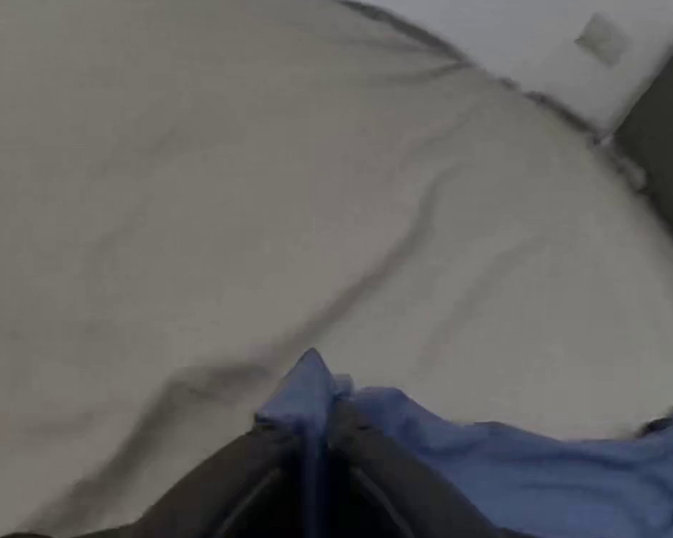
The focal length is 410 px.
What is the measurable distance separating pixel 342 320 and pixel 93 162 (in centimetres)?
22.1

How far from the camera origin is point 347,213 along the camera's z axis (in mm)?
351

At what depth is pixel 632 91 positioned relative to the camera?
0.99 metres

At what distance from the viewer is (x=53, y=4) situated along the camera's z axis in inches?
14.56

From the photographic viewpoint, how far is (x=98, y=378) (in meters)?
0.19

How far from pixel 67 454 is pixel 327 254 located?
0.22 metres

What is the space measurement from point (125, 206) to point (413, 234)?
0.25 metres

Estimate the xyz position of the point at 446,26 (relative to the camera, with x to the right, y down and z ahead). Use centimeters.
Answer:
(27.9, -59.1, 86.7)

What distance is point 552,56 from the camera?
3.023ft

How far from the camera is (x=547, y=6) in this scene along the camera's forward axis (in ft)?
2.65

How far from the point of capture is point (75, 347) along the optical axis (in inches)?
7.55

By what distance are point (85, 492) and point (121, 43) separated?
44.1 cm

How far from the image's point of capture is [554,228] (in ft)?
1.72

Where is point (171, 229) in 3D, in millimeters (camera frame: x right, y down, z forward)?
(-113, -26, 265)

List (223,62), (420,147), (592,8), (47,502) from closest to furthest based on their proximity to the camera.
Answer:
(47,502) → (223,62) → (420,147) → (592,8)

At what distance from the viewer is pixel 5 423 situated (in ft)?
0.49

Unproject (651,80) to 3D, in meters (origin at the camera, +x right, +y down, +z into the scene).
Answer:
(1.006, -0.561, 0.948)

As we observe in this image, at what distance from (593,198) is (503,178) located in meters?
0.31

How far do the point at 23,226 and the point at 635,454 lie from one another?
0.52 meters

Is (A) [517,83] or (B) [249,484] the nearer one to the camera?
(B) [249,484]

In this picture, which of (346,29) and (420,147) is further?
(346,29)

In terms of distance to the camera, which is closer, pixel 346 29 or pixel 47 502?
pixel 47 502

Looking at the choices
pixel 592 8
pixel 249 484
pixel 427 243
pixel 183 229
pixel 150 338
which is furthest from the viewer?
pixel 592 8
